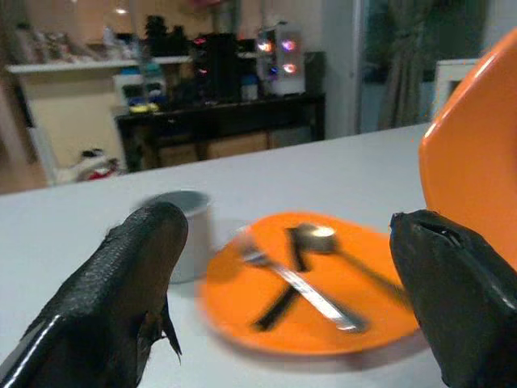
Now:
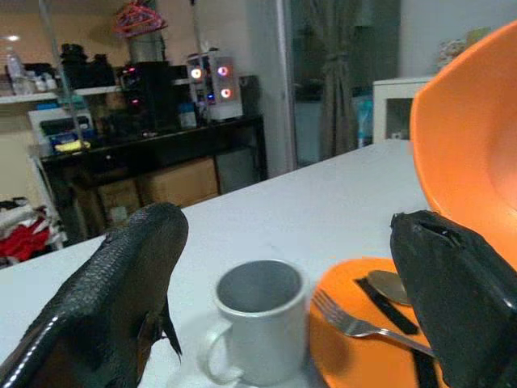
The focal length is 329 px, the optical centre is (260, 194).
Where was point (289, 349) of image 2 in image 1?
[192, 263]
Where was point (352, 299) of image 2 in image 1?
[280, 245]
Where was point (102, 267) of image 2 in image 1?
on the gripper
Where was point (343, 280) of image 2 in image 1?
[283, 230]
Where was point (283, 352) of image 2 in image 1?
[187, 263]
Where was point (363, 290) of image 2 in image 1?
[294, 240]
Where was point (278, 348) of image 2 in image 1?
[181, 259]
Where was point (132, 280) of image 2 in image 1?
on the gripper
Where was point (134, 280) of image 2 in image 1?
on the gripper
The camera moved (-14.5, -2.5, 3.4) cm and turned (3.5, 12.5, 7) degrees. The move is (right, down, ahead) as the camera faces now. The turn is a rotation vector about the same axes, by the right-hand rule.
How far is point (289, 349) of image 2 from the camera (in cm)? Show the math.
Same point in image 1: (192, 263)
Lens distortion: small
Corrected for the turn = (192, 263) rotated by (-3.5, -12.5, -7) degrees = (122, 303)
Parallax in x = 122 - 289 = -167 px
Pixels from centre = 122 - 260 = -138 px
Depth = (focal length · move right - pixels from centre · move ahead) / parallax = (329 · (-14.5) - (-138) · 3.4) / (-167) = (-4770.5 - (-469.2)) / (-167) = -4301.3 / (-167) = 25.8 cm
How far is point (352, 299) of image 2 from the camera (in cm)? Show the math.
Same point in image 1: (280, 245)
Lens distortion: small
Corrected for the turn = (280, 245) rotated by (-3.5, -12.5, -7) degrees = (215, 268)
Parallax in x = 215 - 352 = -137 px
Pixels from centre = 215 - 260 = -45 px
Depth = (focal length · move right - pixels from centre · move ahead) / parallax = (329 · (-14.5) - (-45) · 3.4) / (-137) = (-4770.5 - (-153)) / (-137) = -4617.5 / (-137) = 33.7 cm
